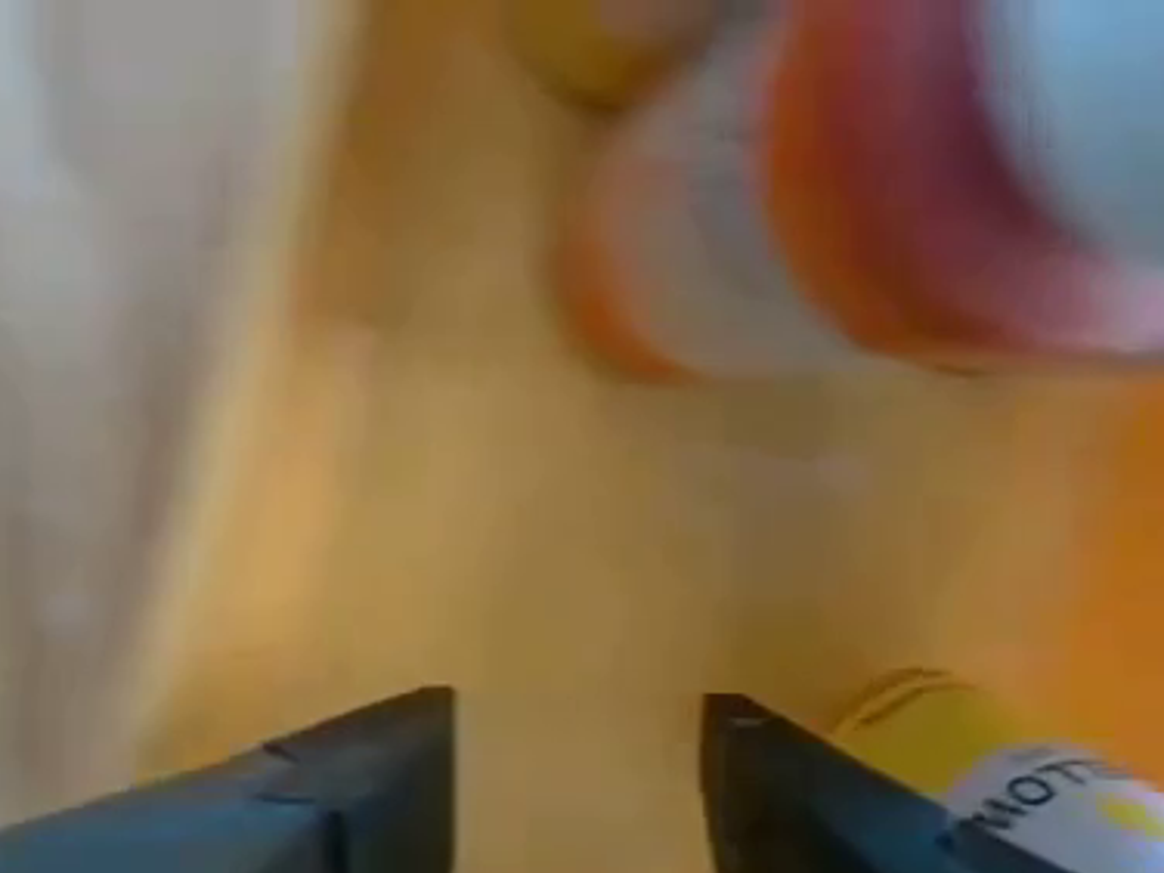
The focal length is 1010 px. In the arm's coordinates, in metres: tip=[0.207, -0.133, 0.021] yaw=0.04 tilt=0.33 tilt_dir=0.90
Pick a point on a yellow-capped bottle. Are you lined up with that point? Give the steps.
Yellow-capped bottle: pixel (1097, 843)
Where the gripper would land: (526, 667)
Gap right in the image ≈ 0.052 m
Gap up in the image ≈ -0.012 m
Image right, in the arm's axes = (cos(yaw), sin(yaw)) = (cos(0.04), sin(0.04)) = (0.999, 0.040)
Image up, in the arm's axes = (-sin(yaw), cos(yaw)) = (-0.040, 0.999)
Move = gap right * image right + gap up * image up = 0.052 * (0.999, 0.040) + (-0.012) * (-0.040, 0.999) = (0.052, -0.010) m
Target = tip + move = (0.207, -0.133) + (0.052, -0.010) = (0.259, -0.143) m
Distance to move = sqrt(0.052^2 + (-0.010)^2) = 0.053 m
Lined up (within 0.02 m)? 0.053 >= 0.02, so no
